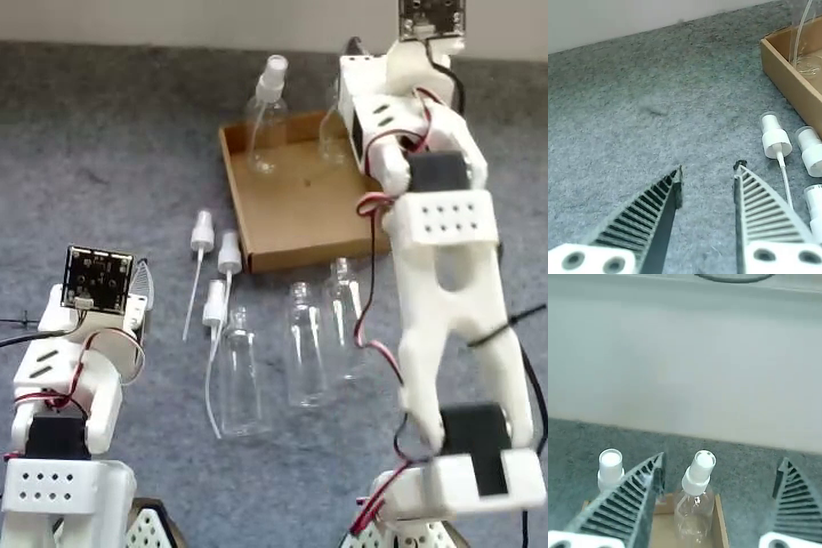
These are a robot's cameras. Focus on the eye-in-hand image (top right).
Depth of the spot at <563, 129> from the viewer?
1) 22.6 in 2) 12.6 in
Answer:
2) 12.6 in
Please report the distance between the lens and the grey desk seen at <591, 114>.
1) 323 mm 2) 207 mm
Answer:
1) 323 mm
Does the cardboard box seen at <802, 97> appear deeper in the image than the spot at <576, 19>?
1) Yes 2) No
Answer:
2) No
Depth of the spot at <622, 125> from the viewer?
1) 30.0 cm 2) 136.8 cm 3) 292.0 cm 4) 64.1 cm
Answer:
1) 30.0 cm
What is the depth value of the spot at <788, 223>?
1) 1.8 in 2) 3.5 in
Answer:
2) 3.5 in
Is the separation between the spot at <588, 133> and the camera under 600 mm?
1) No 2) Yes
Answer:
2) Yes
